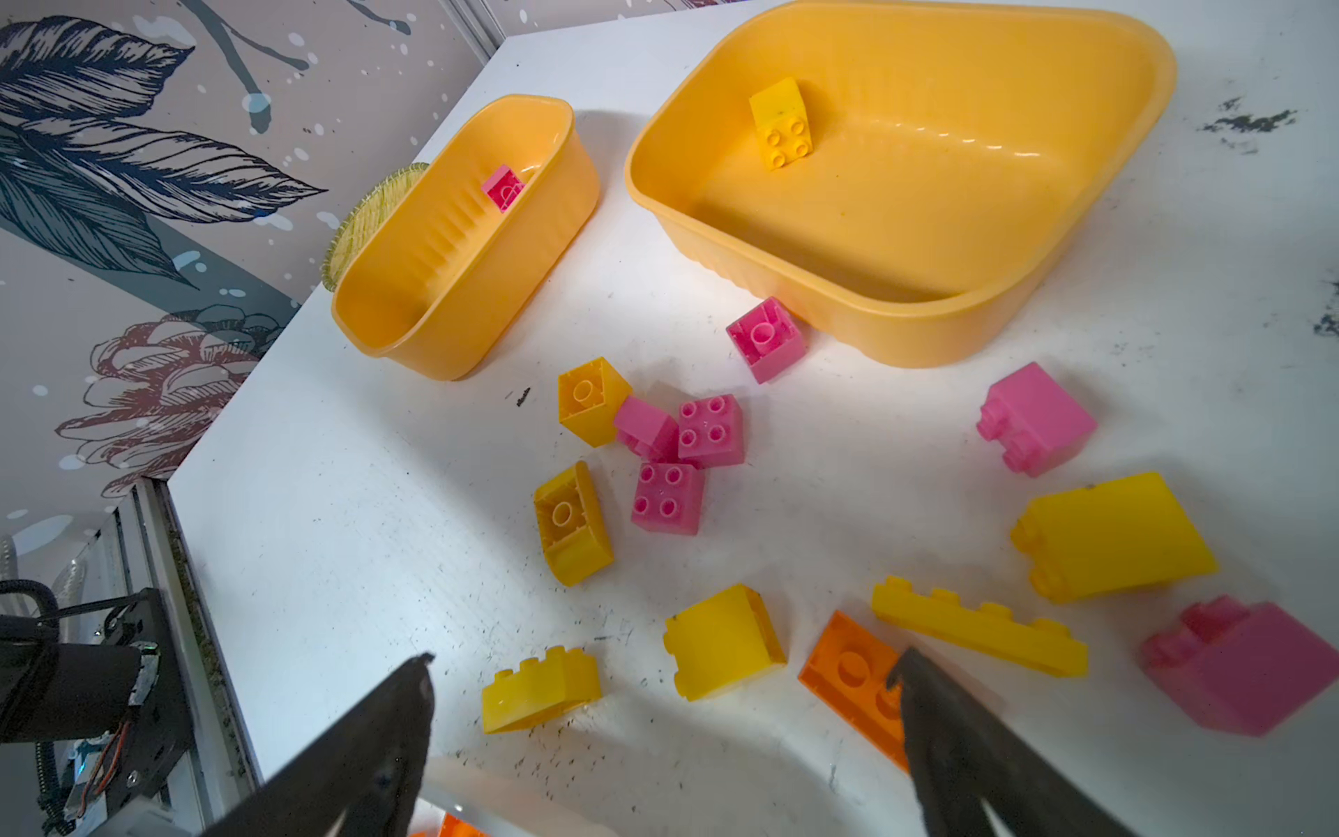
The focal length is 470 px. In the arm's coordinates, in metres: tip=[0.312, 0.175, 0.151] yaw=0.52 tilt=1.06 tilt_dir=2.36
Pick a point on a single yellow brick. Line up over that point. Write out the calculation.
Single yellow brick: at (781, 123)
Where the gripper would land: (796, 692)
Gap right in the image ≈ 0.041 m, ignoring height (the point only appears left of the landing spot because of the viewpoint)
Gap up in the image ≈ 0.304 m
Image right, in the arm's axes = (cos(yaw), sin(yaw)) = (cos(0.52), sin(0.52)) = (0.868, 0.497)
Image up, in the arm's axes = (-sin(yaw), cos(yaw)) = (-0.497, 0.868)
Move = gap right · image right + gap up · image up = 0.041 · (0.868, 0.497) + 0.304 · (-0.497, 0.868) = (-0.115, 0.284) m
Goal = tip + move = (0.312, 0.175) + (-0.115, 0.284) = (0.197, 0.459) m
Length of the move = √((-0.115)² + 0.284²) = 0.306 m
Already lined up (within 0.02 m)? 0.306 ≥ 0.02, so no
